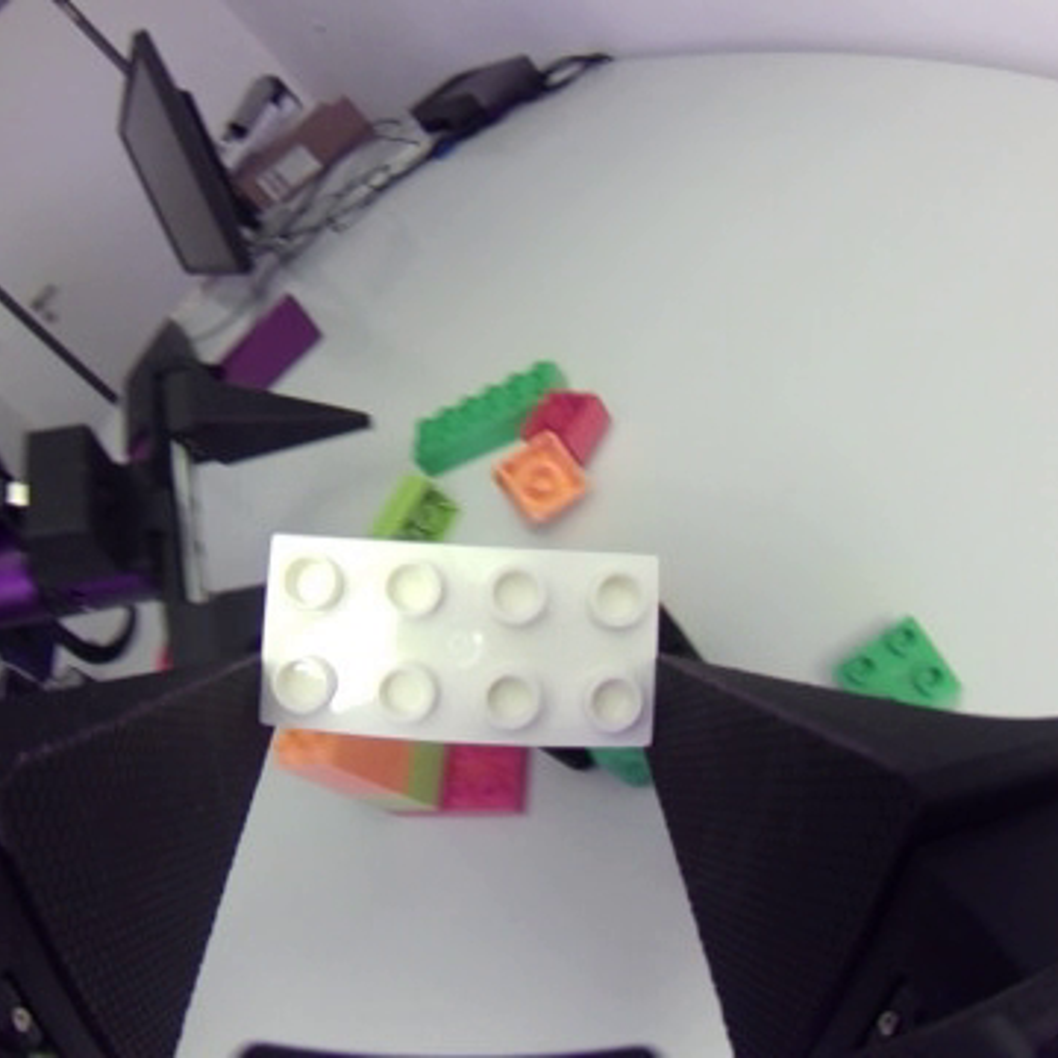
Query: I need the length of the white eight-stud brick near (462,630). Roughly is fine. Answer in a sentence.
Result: The overall length of the white eight-stud brick near (462,630) works out to 68 mm.
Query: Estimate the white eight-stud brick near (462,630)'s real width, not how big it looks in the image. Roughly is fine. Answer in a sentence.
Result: The white eight-stud brick near (462,630) measures 34 mm across.
